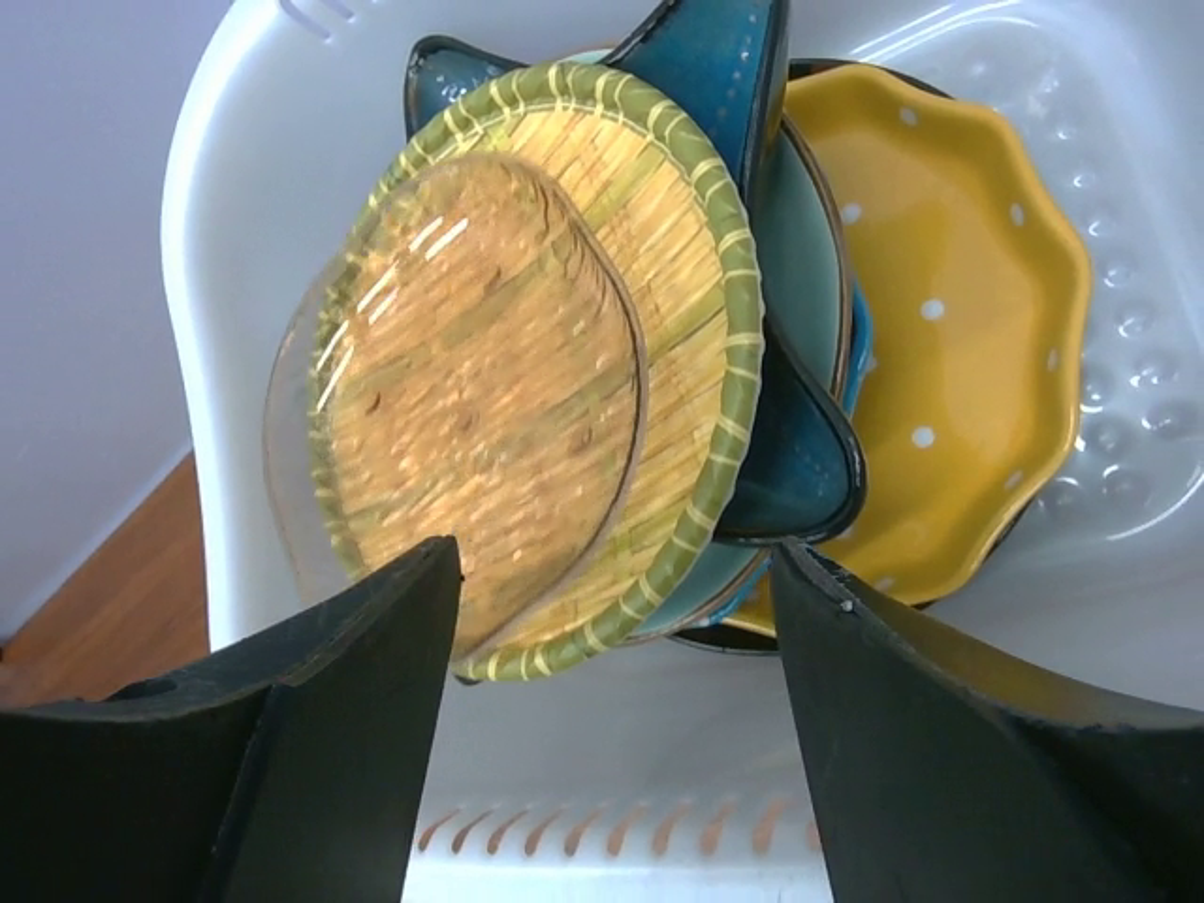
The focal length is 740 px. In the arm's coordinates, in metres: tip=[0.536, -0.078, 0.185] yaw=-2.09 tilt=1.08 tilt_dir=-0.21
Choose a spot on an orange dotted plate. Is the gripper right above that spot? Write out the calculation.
Orange dotted plate: at (962, 285)
Going straight down, the gripper lands at: (667, 551)
Error right in the picture ~ 0.058 m
Error up in the picture ~ 0.084 m
Picture right, in the arm's axes = (cos(yaw), sin(yaw)) = (cos(-2.09), sin(-2.09)) = (-0.496, -0.868)
Picture up, in the arm's axes = (-sin(yaw), cos(yaw)) = (0.868, -0.496)
Move = error right * picture right + error up * picture up = 0.058 * (-0.496, -0.868) + 0.084 * (0.868, -0.496) = (0.044, -0.092) m
Target = tip + move = (0.536, -0.078) + (0.044, -0.092) = (0.580, -0.170) m
Length of the move = sqrt(0.044**2 + (-0.092)**2) = 0.102 m
Lined up (within 0.02 m)? 0.102 >= 0.02, so no
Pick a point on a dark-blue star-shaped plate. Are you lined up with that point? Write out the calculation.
Dark-blue star-shaped plate: at (753, 95)
Going straight down, the gripper lands at: (667, 551)
Error right in the picture ~ 0.024 m
Error up in the picture ~ 0.108 m
Picture right, in the arm's axes = (cos(yaw), sin(yaw)) = (cos(-2.09), sin(-2.09)) = (-0.496, -0.868)
Picture up, in the arm's axes = (-sin(yaw), cos(yaw)) = (0.868, -0.496)
Move = error right * picture right + error up * picture up = 0.024 * (-0.496, -0.868) + 0.108 * (0.868, -0.496) = (0.082, -0.074) m
Target = tip + move = (0.536, -0.078) + (0.082, -0.074) = (0.618, -0.152) m
Length of the move = sqrt(0.082**2 + (-0.074)**2) = 0.110 m
Lined up (within 0.02 m)? 0.110 >= 0.02, so no
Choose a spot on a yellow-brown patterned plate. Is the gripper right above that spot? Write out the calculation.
Yellow-brown patterned plate: at (687, 285)
Going straight down, the gripper lands at: (667, 551)
Error right in the picture ~ 0.004 m
Error up in the picture ~ 0.066 m
Picture right, in the arm's axes = (cos(yaw), sin(yaw)) = (cos(-2.09), sin(-2.09)) = (-0.496, -0.868)
Picture up, in the arm's axes = (-sin(yaw), cos(yaw)) = (0.868, -0.496)
Move = error right * picture right + error up * picture up = 0.004 * (-0.496, -0.868) + 0.066 * (0.868, -0.496) = (0.055, -0.036) m
Target = tip + move = (0.536, -0.078) + (0.055, -0.036) = (0.591, -0.114) m
Length of the move = sqrt(0.055**2 + (-0.036)**2) = 0.066 m
Lined up (within 0.02 m)? 0.066 >= 0.02, so no
